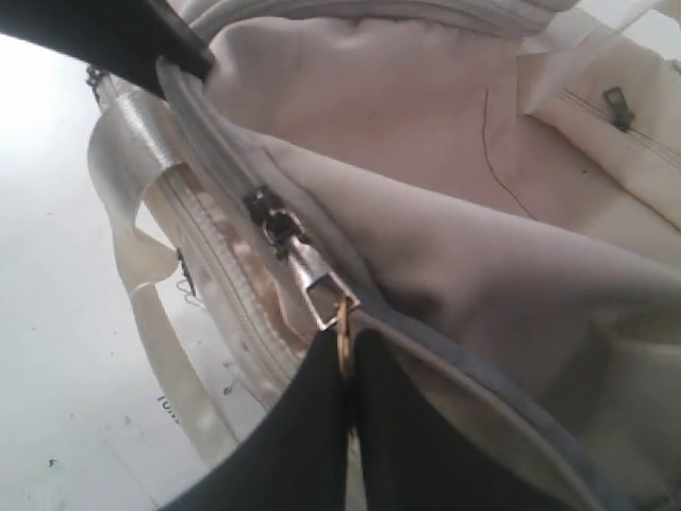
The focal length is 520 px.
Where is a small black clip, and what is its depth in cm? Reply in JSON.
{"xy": [623, 117], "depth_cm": 34.5}
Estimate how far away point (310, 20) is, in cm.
19.8
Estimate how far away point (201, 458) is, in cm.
27.4
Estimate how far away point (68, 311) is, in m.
0.32
